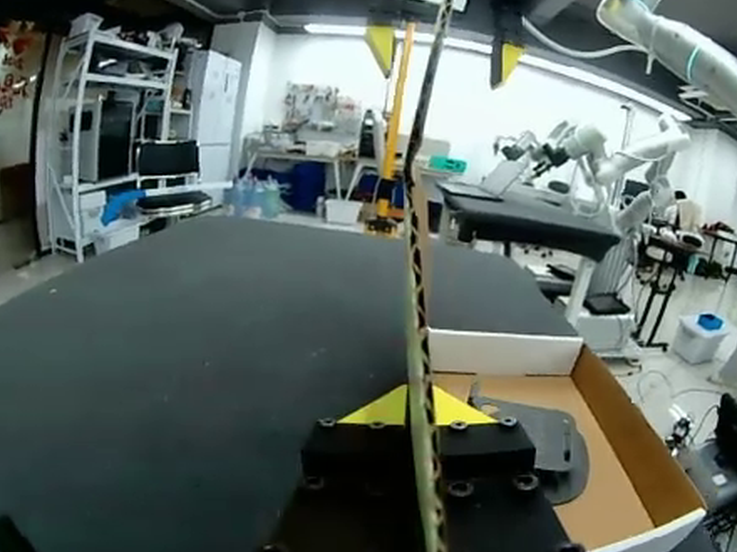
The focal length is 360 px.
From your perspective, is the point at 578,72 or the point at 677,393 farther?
the point at 578,72

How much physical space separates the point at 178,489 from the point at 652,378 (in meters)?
2.148

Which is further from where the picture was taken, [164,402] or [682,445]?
[682,445]

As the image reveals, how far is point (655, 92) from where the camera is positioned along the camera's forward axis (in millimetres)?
3299

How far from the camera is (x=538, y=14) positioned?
3.000m

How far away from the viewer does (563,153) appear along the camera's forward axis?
1.247 m

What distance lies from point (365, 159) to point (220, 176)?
189.8cm

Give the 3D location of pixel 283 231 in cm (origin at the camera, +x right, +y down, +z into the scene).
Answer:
(-16.2, -8.3, 65.6)

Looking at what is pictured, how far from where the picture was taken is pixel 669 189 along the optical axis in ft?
3.961

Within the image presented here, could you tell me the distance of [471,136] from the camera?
171.52 inches

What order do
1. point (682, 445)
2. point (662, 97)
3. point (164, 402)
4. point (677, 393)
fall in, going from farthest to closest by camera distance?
point (662, 97)
point (677, 393)
point (682, 445)
point (164, 402)

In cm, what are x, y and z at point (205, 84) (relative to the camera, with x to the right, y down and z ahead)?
(-192.0, -209.2, 326.0)

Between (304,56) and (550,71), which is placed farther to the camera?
(304,56)

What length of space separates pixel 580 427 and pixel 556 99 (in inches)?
205.86

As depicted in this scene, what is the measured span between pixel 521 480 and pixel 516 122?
5.053 metres

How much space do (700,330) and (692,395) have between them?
56.0 cm

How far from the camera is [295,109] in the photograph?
15.147 feet

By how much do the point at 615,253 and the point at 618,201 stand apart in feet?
1.133

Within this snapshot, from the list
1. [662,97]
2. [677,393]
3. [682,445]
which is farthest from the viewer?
[662,97]

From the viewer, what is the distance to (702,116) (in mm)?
3160

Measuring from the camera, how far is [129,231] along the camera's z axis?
95.33 inches

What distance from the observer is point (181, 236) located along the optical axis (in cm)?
56.8

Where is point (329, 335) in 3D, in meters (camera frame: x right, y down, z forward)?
(-0.037, 0.055, 0.327)
